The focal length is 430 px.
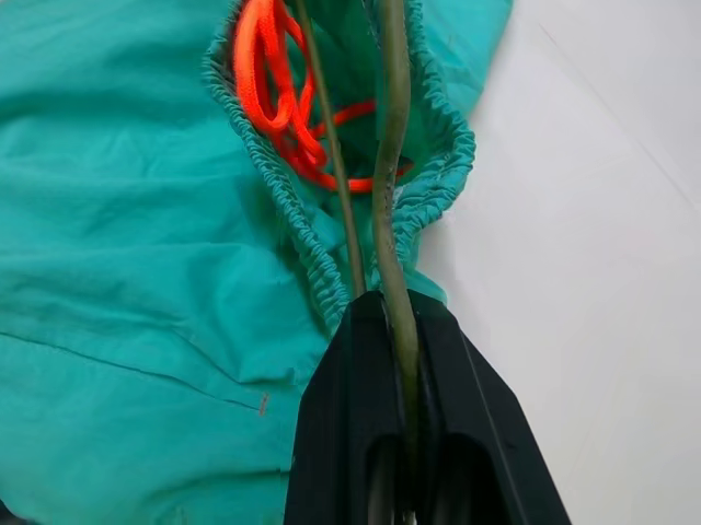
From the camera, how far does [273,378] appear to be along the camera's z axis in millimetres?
147

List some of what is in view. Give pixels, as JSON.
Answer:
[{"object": "orange-red cord", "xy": [287, 103]}, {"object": "wire hanger", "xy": [390, 175]}]

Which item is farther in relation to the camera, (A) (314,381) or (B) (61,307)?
(B) (61,307)

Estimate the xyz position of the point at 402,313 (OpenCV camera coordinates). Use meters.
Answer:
(0.009, 0.008, 0.071)

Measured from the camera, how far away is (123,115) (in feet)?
0.621

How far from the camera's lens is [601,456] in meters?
0.198

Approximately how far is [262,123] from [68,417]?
0.114 metres

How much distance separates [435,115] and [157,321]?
115 millimetres

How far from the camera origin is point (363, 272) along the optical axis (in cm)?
12.0

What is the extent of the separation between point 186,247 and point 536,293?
0.176m

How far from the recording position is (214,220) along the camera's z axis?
17.4 cm

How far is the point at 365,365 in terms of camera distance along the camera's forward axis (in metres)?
0.065

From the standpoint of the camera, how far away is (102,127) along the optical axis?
18.6cm

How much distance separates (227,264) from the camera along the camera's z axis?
164mm

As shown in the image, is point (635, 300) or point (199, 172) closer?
point (199, 172)

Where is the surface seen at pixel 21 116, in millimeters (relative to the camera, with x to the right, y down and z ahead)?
(-137, -62, 180)

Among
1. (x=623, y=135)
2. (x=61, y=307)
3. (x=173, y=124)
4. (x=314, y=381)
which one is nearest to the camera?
(x=314, y=381)

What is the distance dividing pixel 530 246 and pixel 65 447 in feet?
0.759
